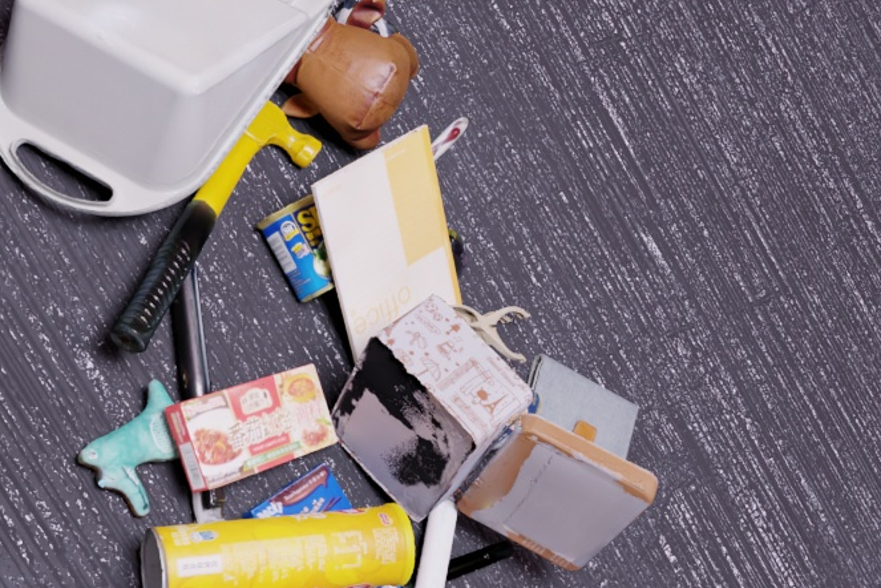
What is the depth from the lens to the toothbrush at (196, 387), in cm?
103.5
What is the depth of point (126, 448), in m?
0.983
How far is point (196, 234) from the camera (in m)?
1.036
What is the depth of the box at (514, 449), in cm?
105.6
